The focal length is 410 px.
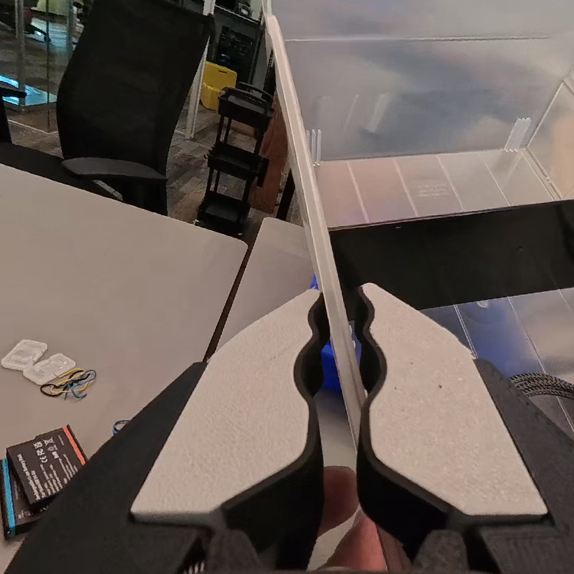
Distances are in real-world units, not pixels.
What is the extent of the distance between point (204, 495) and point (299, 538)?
213mm

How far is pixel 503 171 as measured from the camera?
0.925 ft

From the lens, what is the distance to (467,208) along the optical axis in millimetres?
261

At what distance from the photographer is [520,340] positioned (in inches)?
8.05

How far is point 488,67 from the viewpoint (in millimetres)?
258

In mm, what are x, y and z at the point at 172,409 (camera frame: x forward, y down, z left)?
(83, 25, 22)

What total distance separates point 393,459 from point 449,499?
0.01 meters

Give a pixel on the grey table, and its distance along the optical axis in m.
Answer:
(13,259), 0.531 m

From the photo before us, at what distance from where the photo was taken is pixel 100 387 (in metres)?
0.39

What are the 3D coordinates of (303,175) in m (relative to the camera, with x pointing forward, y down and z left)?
(0.150, -0.038, -0.008)

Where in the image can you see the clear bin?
[432,75]

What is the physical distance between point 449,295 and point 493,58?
0.17 metres

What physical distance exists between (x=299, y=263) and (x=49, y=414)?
0.37m

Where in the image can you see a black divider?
[511, 243]

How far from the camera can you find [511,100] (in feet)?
0.89

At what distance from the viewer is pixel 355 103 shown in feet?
0.89

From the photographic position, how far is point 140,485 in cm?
6.8
